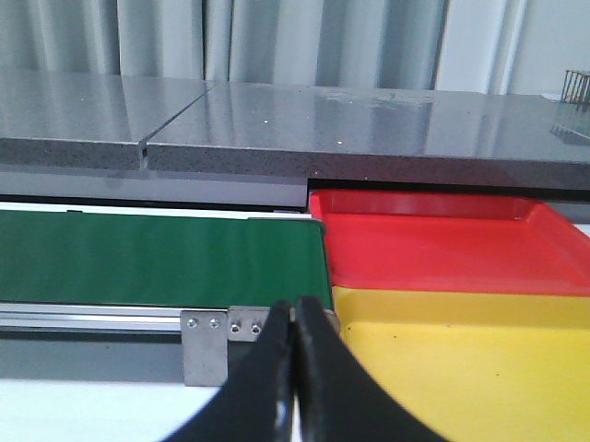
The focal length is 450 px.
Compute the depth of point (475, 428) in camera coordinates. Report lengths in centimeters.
It's 31.7 cm away.
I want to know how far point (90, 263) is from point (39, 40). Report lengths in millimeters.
Around 1128 mm, point to point.
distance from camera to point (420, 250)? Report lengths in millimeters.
555 mm, roughly.
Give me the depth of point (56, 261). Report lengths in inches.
14.6 in.
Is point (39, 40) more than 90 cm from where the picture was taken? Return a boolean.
True
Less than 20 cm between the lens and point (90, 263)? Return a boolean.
False
